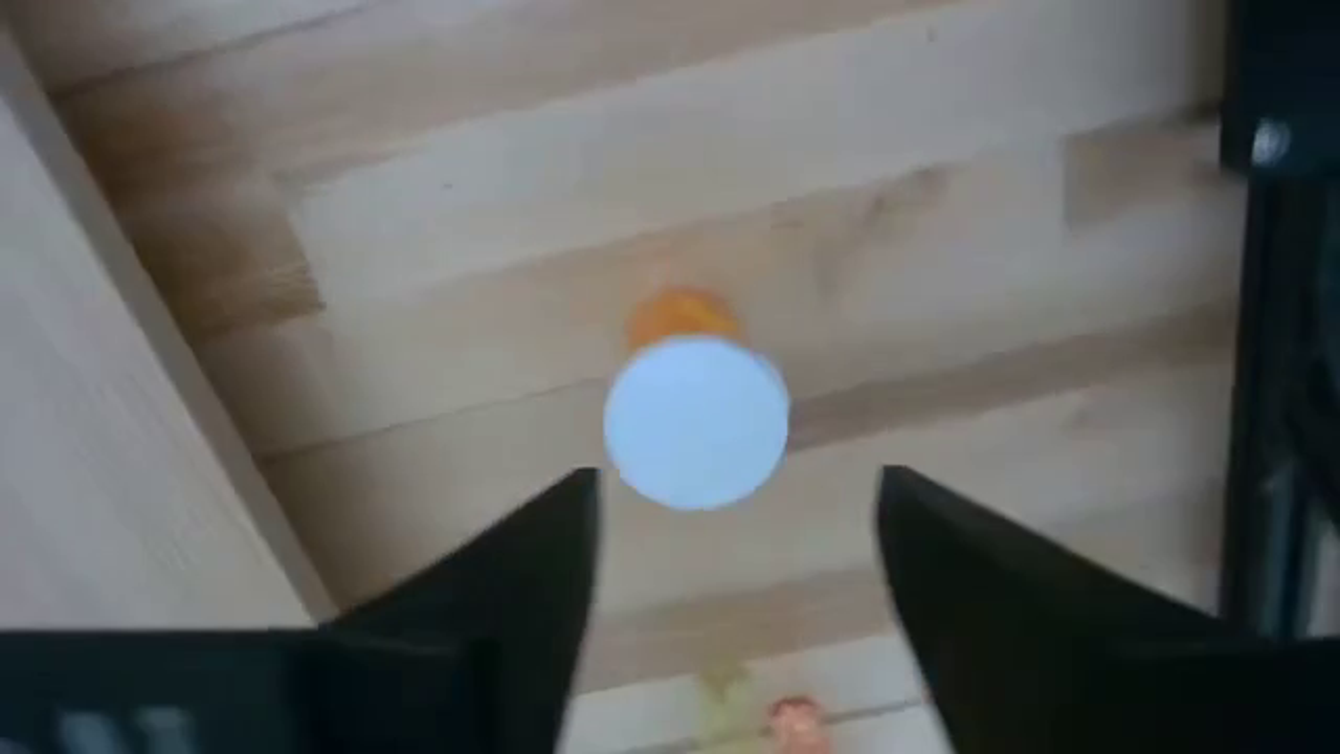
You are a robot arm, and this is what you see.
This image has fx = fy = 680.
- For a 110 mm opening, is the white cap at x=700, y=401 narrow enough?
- yes
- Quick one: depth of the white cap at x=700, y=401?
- I'd estimate 0.163 m.
